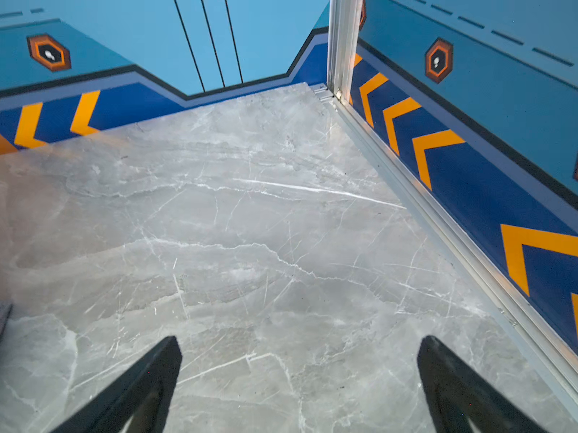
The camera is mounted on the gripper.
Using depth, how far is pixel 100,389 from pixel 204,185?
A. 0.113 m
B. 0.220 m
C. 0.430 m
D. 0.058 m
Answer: B.
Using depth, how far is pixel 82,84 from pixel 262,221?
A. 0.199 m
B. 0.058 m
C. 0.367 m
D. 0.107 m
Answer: C.
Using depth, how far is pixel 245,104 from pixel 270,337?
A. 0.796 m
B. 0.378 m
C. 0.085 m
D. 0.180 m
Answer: B.
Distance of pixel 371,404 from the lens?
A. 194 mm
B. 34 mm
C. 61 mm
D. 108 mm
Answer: A.
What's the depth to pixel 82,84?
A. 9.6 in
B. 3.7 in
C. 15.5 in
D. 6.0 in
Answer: C.
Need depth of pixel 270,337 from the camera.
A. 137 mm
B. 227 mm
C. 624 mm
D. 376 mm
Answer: B.
